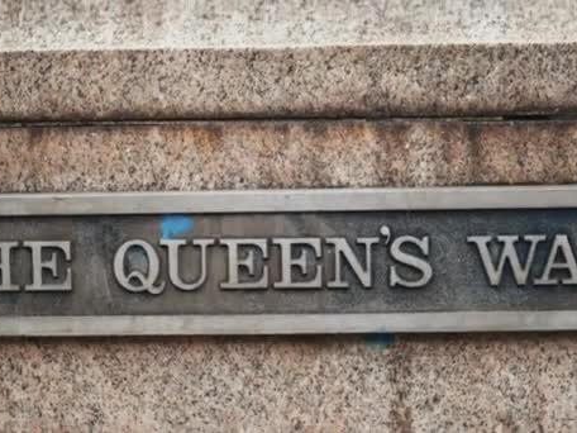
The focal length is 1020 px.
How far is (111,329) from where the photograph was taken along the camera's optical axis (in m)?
3.13

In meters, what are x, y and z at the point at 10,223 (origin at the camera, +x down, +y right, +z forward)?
(0.02, -0.85, 3.14)

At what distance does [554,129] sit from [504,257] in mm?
420

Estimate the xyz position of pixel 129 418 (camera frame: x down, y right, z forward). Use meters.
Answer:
(0.62, -0.49, 3.17)

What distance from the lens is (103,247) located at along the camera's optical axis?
3.14 metres

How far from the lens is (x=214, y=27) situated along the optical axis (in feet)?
10.4

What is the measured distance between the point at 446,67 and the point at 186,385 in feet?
4.13

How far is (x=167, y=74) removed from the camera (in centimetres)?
312

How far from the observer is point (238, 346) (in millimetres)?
3151

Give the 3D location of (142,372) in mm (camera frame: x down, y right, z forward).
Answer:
(484, -453, 3168)

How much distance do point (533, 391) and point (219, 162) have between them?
46.9 inches

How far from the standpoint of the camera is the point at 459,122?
310cm

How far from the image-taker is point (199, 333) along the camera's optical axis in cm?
312

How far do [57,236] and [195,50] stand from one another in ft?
2.33

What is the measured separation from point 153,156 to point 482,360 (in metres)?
1.19

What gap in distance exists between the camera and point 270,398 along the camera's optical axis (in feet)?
10.3

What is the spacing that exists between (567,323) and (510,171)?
1.61 ft

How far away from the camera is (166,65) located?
313 cm
